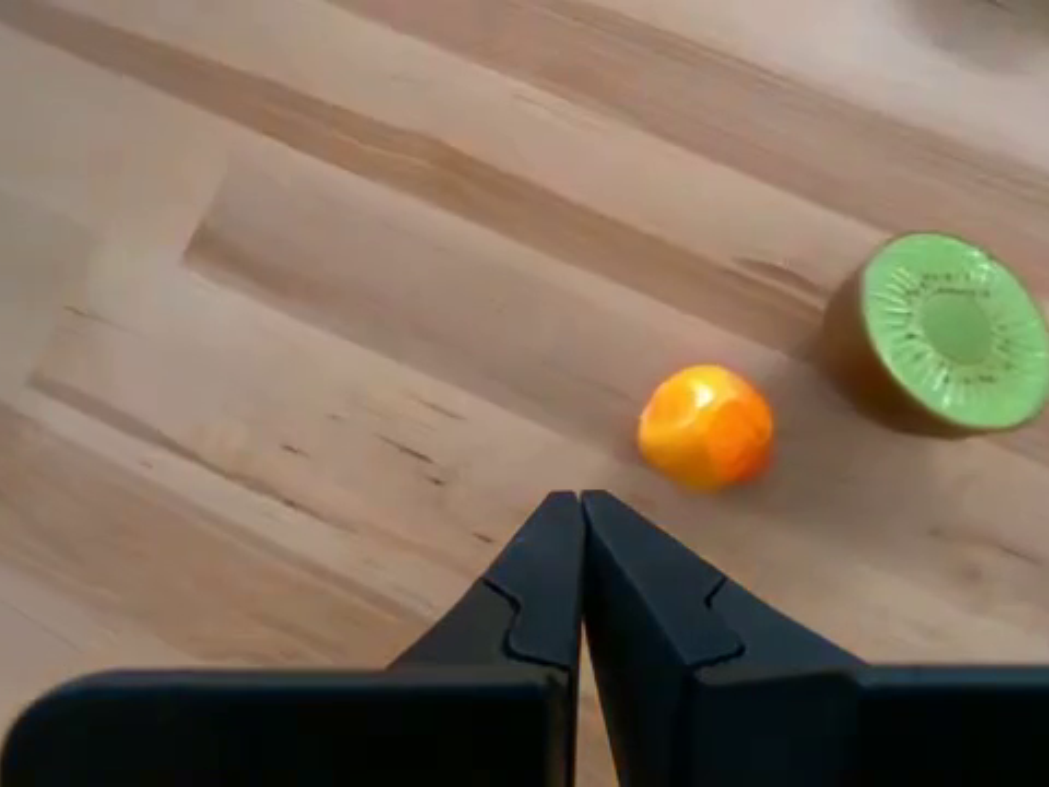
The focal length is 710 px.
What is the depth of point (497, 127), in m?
0.200
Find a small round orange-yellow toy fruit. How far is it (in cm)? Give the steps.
Pixel: (709, 418)
Edges: (651, 396), (765, 462)
Size in the image = √((765 - 651)² + (462 - 396)²) = 132 px
True size ≈ 3.1 cm
Depth = focal length · true size / size in the image = 710 · 3.1 / 132 = 16.7 cm
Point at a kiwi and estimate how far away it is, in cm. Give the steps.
Pixel: (936, 335)
Edges: (865, 267), (1021, 423)
Size in the image = √((1021 - 865)² + (423 - 267)²) = 221 px
True size ≈ 4.8 cm
Depth = focal length · true size / size in the image = 710 · 4.8 / 221 = 15.4 cm
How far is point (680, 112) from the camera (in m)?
0.201
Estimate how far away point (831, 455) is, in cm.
19.0
